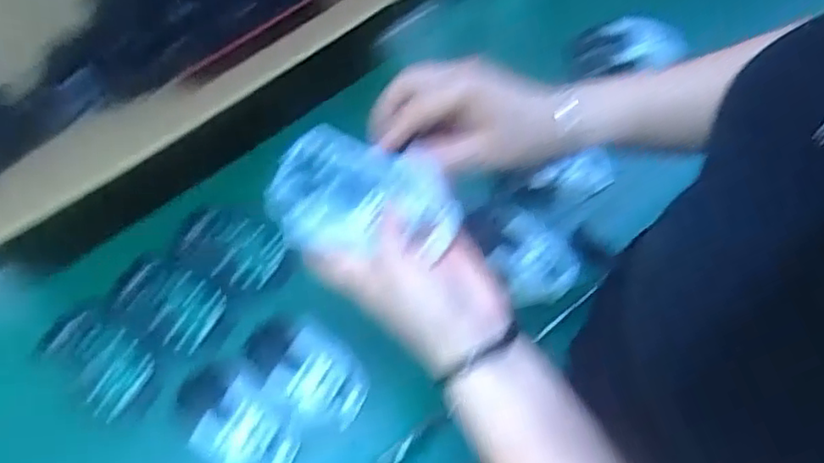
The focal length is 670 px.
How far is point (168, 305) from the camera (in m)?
0.62
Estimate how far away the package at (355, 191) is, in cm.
42.4
